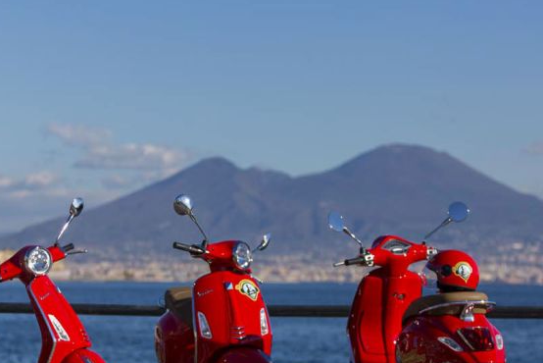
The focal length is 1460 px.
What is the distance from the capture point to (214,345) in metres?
9.22

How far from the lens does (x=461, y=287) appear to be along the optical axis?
896cm

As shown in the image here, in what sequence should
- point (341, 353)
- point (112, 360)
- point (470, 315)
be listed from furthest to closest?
point (341, 353) → point (112, 360) → point (470, 315)

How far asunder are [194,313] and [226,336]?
0.30 meters

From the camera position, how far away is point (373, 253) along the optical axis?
9463 mm

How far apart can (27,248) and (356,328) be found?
2.19 meters

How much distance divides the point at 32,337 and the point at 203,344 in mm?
59920

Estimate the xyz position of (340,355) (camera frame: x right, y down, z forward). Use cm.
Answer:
(280, 705, 5920)

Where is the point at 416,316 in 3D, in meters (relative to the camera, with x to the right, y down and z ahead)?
(0.88, 0.82, 8.95)

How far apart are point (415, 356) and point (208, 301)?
1.42m

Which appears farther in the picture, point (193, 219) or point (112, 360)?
point (112, 360)

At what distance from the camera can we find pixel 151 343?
64875 millimetres

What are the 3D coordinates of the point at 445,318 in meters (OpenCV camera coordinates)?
(1.04, 0.82, 8.76)

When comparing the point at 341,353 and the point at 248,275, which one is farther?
the point at 341,353

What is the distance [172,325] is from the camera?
964 cm

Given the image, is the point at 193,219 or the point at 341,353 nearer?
the point at 193,219

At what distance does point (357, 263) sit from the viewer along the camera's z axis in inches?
371

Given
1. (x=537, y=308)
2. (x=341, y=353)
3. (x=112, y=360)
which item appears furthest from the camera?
(x=341, y=353)

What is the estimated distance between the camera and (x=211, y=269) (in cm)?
958

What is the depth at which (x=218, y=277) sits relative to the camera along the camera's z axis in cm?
941

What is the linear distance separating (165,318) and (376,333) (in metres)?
1.43

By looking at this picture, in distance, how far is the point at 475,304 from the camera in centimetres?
876

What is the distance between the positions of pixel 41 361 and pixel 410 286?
8.00 feet
